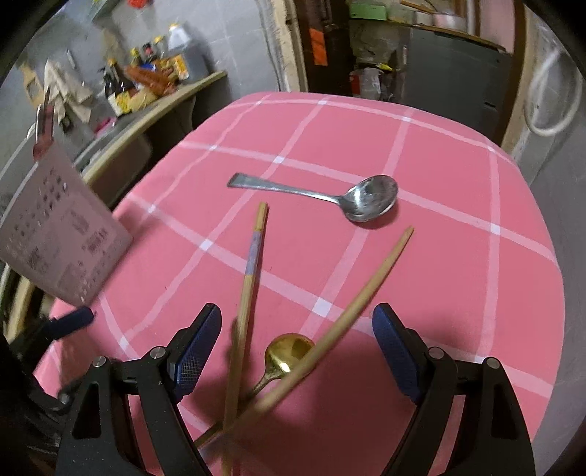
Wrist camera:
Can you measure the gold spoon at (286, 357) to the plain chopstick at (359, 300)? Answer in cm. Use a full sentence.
The real-world distance between the gold spoon at (286, 357) and the plain chopstick at (359, 300) is approximately 5.2 cm.
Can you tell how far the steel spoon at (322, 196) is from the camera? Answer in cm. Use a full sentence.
The steel spoon at (322, 196) sits 17.5 cm from the camera.
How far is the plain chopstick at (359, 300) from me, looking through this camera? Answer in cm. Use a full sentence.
The plain chopstick at (359, 300) lies at roughly 12.3 cm from the camera.
